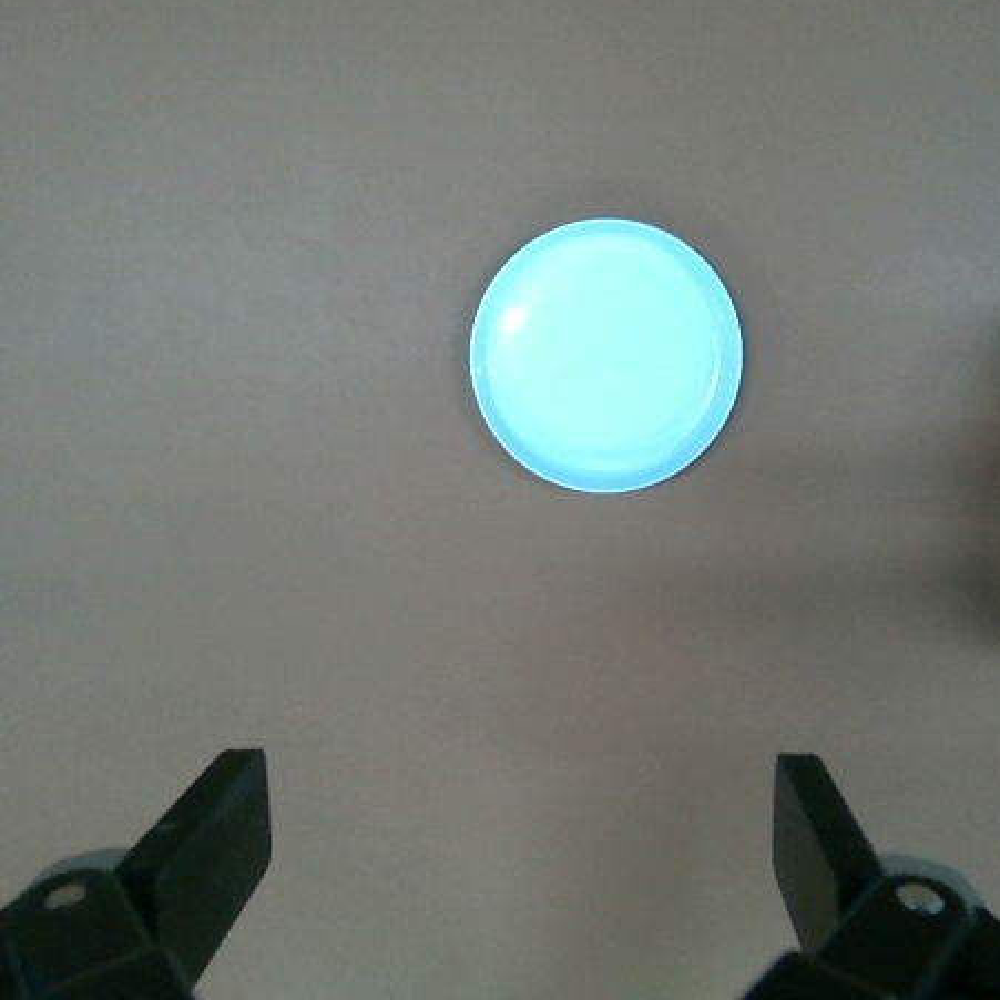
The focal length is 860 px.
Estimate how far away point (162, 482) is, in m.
0.62
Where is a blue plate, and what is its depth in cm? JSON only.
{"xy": [604, 353], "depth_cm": 59.8}
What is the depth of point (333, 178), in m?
0.59
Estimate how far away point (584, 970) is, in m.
0.67
